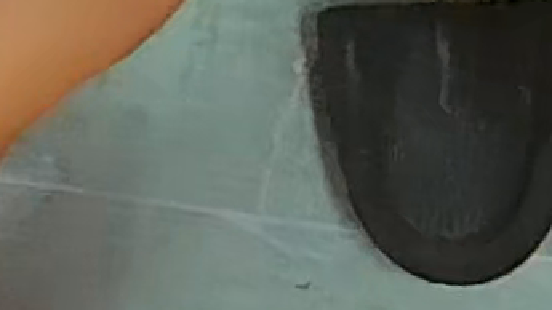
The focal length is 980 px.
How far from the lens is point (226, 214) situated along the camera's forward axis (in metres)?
0.401

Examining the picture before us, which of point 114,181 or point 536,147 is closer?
point 536,147

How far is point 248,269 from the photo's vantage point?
399 mm

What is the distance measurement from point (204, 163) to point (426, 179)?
0.094 m

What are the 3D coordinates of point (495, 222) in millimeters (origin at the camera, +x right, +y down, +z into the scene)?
(82, 25, 368)

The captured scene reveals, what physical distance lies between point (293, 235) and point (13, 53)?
0.156m

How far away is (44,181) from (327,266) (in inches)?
4.94

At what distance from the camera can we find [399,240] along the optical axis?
371 mm

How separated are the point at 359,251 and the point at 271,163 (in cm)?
5.0

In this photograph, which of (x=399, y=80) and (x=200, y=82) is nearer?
(x=399, y=80)

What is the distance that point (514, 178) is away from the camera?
14.40 inches

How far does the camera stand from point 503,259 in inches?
14.60

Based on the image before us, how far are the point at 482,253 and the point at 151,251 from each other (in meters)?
0.135

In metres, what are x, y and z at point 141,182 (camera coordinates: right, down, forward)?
(-0.056, 0.012, 0.409)

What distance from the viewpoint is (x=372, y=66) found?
1.200 ft

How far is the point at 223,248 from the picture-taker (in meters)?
0.402

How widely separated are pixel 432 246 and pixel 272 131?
80 mm

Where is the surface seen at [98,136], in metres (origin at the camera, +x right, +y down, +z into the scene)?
(-0.075, -0.008, 0.413)

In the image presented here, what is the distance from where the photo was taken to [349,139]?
37.0 cm

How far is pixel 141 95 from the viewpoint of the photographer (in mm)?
409
